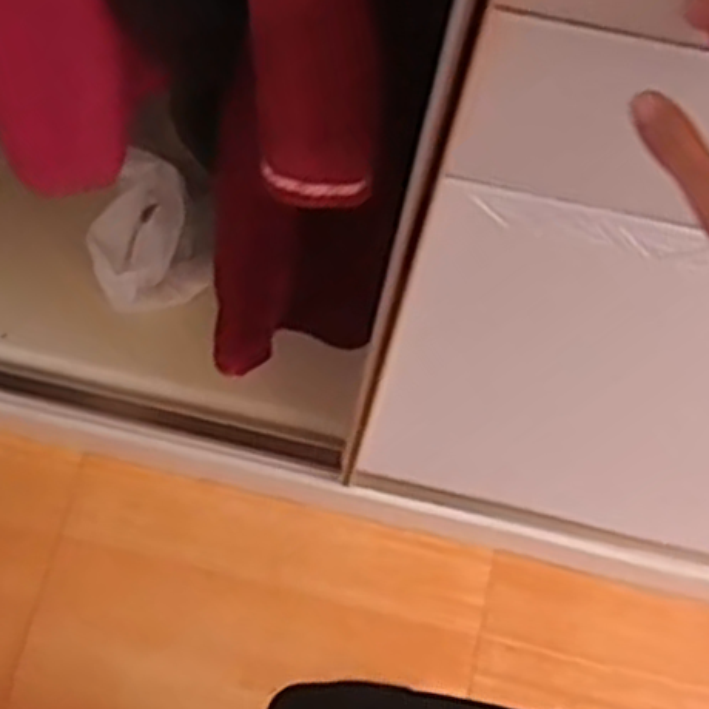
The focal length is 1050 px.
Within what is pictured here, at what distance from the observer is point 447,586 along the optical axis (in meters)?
1.446

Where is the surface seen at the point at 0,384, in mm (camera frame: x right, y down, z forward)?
(-501, 43, 1457)

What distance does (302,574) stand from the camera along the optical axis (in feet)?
4.710

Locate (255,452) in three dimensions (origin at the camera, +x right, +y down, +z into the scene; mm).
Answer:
(-138, 137, 1436)

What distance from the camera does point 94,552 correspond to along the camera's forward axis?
4.765ft

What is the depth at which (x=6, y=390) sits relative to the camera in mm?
1457

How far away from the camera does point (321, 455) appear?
141.5 cm

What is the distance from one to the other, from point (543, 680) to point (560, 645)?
72 mm

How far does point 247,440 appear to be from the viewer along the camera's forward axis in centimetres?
143.4

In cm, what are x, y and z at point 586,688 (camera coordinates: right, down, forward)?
(30.2, 43.9, 137.1)

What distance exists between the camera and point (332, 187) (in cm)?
80.2

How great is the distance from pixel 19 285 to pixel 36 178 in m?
0.569

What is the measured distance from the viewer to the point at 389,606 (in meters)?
1.439

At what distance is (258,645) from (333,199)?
0.788 metres

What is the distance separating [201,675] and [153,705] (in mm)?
75

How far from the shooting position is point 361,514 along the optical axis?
145.8cm

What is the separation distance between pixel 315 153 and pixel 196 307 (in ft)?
2.135

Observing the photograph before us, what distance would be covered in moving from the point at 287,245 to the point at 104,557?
2.181 ft
